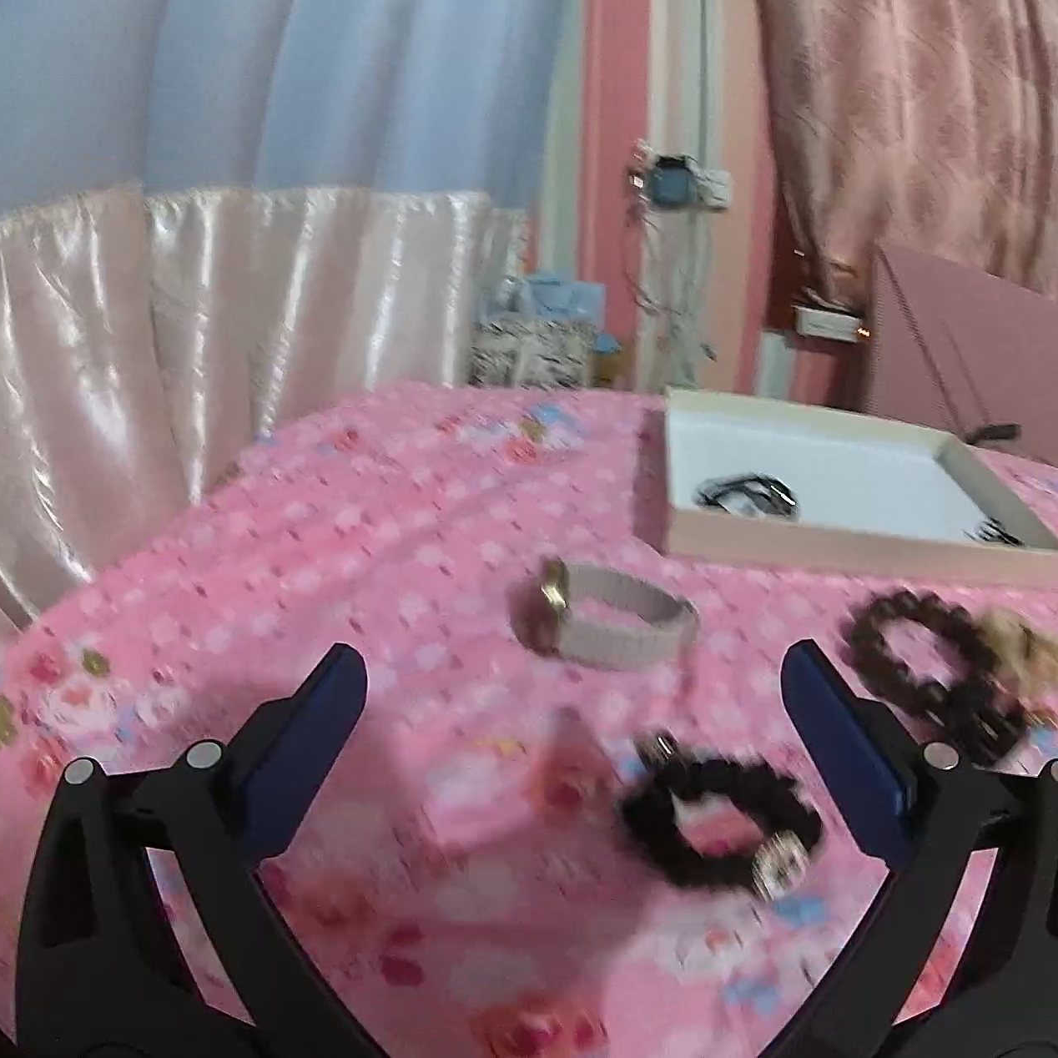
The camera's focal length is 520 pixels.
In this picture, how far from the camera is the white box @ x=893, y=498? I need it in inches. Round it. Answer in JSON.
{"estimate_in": 15}
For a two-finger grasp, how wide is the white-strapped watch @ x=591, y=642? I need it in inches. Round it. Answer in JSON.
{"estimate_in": 3}
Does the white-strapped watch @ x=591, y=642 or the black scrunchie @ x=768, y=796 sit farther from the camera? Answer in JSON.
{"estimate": "white-strapped watch"}
